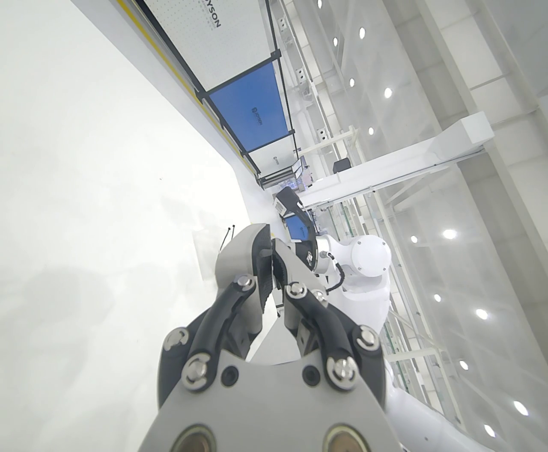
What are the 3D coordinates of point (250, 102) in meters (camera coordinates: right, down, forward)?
(-0.155, -1.279, 1.937)

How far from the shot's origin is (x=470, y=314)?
311.9 centimetres

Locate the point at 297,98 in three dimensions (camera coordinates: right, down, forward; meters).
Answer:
(0.718, -2.870, 4.234)

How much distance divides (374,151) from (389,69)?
54.53 inches

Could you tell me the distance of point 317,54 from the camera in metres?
4.398

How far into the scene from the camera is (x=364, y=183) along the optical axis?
3.106 meters

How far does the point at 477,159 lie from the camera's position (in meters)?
2.606

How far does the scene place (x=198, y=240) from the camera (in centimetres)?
36.9

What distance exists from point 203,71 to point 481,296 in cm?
461.9

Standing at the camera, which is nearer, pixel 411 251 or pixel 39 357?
pixel 39 357

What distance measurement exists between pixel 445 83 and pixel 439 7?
931 millimetres

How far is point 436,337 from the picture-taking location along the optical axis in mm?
3918

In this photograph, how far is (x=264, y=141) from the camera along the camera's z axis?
256.8 centimetres

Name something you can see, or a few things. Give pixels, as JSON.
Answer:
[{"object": "ties", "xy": [229, 230]}]

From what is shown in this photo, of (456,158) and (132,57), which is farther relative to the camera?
(456,158)

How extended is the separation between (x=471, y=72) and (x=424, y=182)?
1522 mm

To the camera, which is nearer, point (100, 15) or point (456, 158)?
point (100, 15)

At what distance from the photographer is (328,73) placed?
445.0cm
